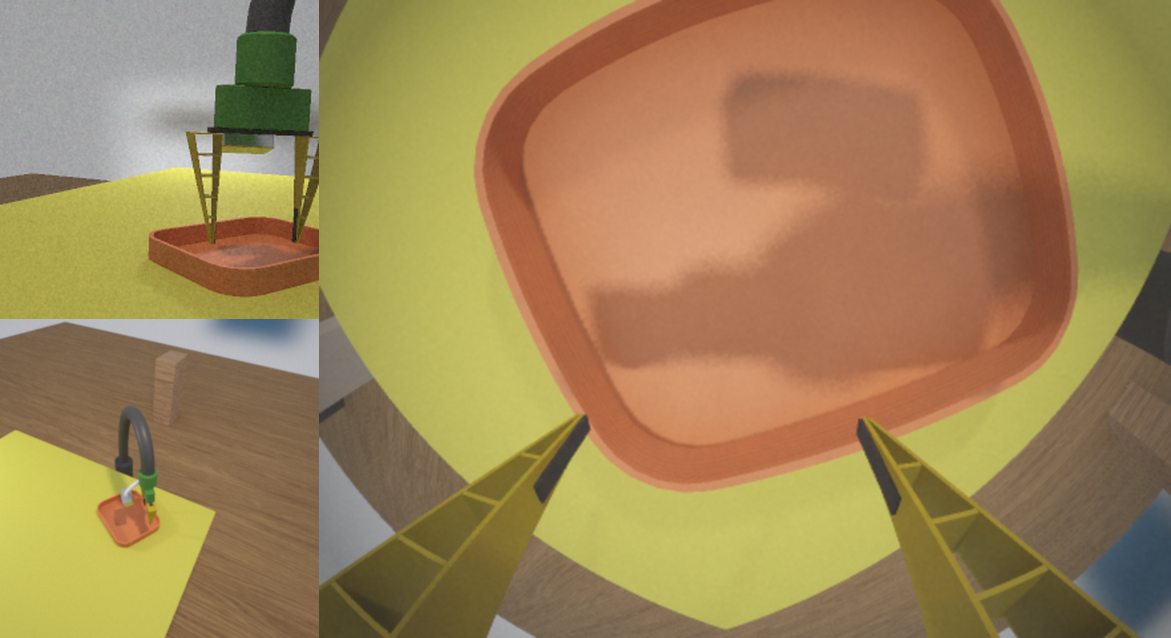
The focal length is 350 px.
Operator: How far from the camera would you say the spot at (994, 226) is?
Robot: ~12.3 cm
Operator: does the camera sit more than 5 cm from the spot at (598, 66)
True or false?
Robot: true
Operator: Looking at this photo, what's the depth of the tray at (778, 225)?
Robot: ~12.9 cm
